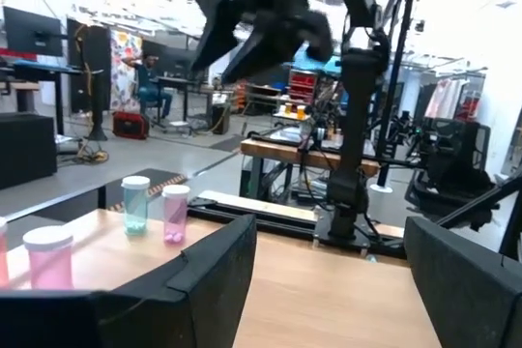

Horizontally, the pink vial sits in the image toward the left.
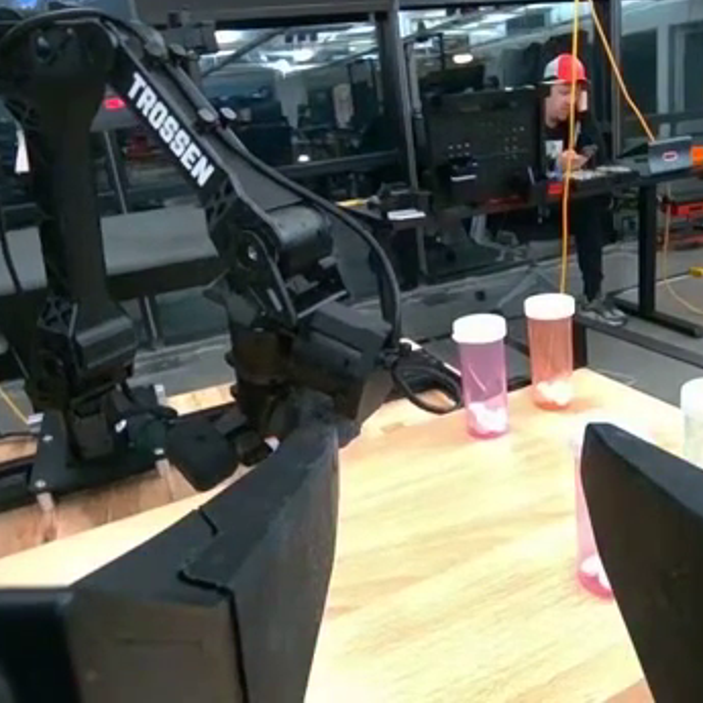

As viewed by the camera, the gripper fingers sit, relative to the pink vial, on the left.
